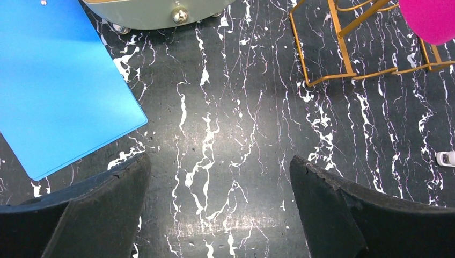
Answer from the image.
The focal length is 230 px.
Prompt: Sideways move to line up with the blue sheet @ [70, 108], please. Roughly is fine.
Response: 20 cm left

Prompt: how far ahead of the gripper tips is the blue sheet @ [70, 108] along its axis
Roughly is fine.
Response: about 14 cm

